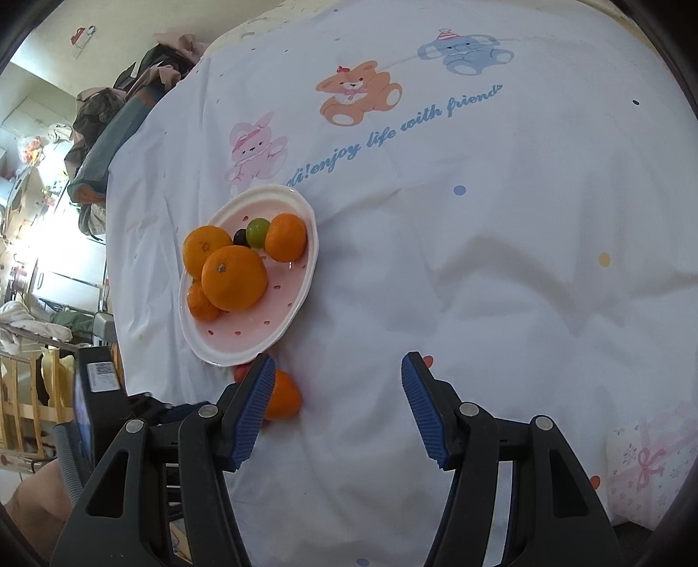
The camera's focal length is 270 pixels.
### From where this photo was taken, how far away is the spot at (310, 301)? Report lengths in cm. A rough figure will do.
22

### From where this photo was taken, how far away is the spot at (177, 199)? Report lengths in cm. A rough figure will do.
37

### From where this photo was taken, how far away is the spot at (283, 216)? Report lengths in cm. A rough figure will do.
23

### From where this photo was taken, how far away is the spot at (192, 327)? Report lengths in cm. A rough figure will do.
27

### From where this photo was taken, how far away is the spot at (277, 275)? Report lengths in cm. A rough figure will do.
26

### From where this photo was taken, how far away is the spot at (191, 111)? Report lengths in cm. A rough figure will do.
43

